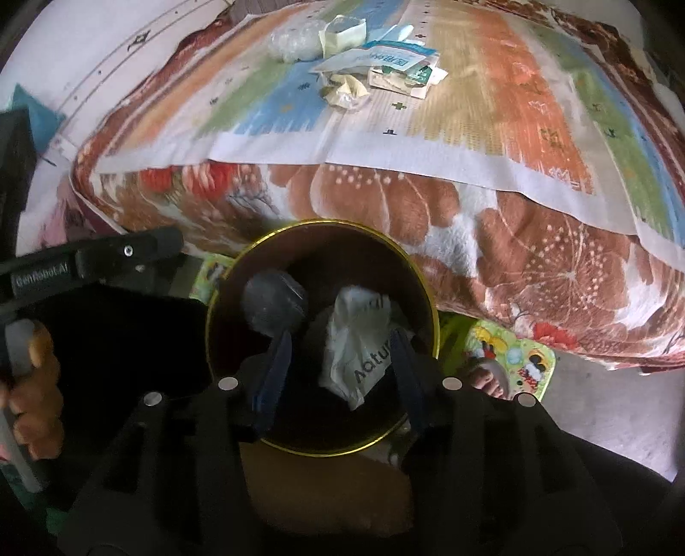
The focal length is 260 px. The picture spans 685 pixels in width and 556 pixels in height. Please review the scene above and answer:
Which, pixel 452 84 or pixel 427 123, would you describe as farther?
pixel 452 84

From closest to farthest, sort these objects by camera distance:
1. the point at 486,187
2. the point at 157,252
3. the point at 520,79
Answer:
1. the point at 157,252
2. the point at 486,187
3. the point at 520,79

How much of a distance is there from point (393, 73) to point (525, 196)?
0.197m

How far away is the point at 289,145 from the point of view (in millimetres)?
259

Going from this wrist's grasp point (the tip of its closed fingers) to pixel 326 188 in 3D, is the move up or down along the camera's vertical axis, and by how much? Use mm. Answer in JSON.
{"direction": "up", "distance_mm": 116}

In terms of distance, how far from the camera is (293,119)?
274 millimetres

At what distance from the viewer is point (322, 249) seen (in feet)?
1.041

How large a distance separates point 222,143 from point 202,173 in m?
0.048

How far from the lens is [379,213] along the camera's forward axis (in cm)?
24.0

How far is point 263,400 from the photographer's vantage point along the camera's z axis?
73 mm

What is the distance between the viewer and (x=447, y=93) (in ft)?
0.821

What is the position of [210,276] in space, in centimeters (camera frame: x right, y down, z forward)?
(-32.0, 1.3, 59.9)

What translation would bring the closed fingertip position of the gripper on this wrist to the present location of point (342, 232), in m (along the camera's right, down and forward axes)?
(0.002, -0.077, 0.149)

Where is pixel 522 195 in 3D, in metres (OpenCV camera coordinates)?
(0.165, -0.068, 0.188)

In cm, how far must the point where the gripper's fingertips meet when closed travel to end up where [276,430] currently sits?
17.6

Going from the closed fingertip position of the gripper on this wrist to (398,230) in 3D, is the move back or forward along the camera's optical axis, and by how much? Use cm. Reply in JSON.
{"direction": "forward", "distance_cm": 11.5}

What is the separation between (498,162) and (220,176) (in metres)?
0.310

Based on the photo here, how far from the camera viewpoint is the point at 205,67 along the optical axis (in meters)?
0.476

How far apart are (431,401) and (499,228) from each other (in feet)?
0.628

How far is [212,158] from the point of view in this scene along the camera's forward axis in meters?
0.278

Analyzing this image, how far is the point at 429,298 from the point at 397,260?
5.0 cm

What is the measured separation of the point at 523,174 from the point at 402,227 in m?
0.133

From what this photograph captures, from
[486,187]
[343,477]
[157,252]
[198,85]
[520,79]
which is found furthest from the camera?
[198,85]

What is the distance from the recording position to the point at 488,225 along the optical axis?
0.205 metres

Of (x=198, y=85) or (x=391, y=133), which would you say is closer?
(x=391, y=133)

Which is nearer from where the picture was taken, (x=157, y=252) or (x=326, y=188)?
(x=157, y=252)

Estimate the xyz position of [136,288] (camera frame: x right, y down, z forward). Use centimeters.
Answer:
(-69.8, 5.9, 70.9)
